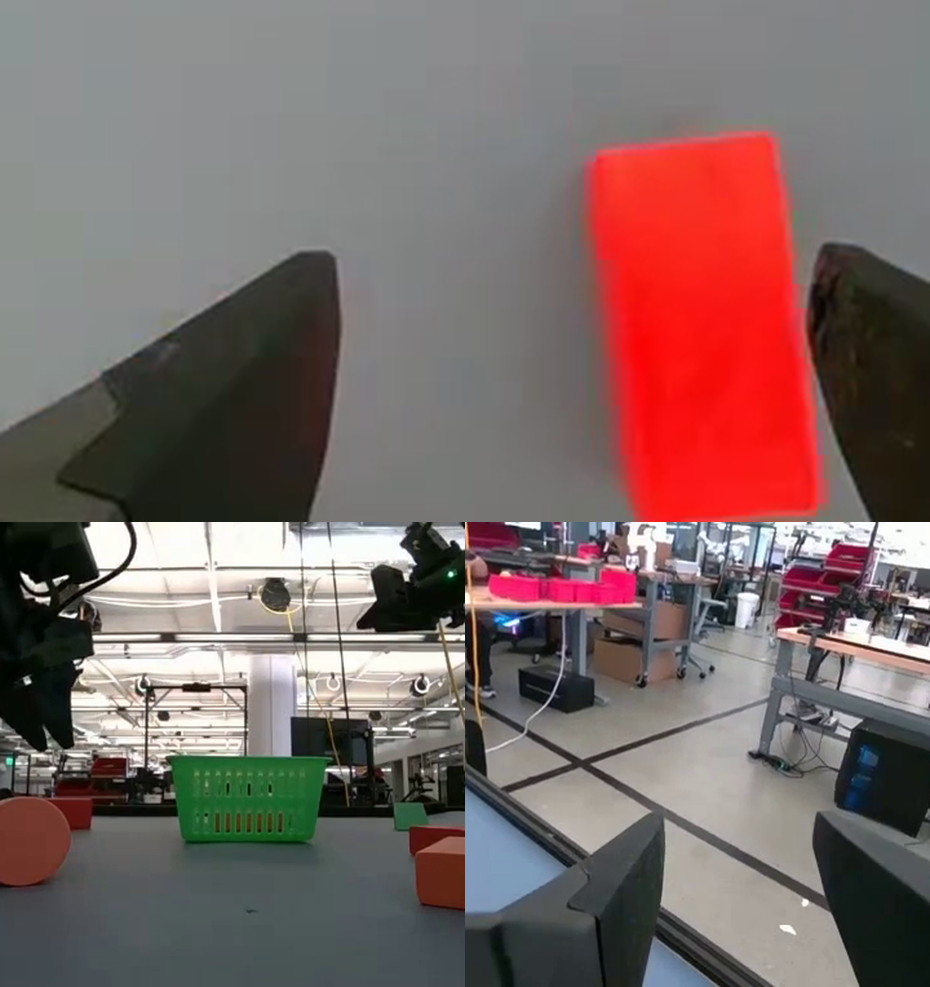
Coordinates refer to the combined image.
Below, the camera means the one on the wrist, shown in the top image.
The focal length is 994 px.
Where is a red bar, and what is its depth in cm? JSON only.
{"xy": [701, 328], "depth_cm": 15.8}
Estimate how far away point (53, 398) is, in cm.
18.9
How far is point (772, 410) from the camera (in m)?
0.157
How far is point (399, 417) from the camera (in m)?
0.188
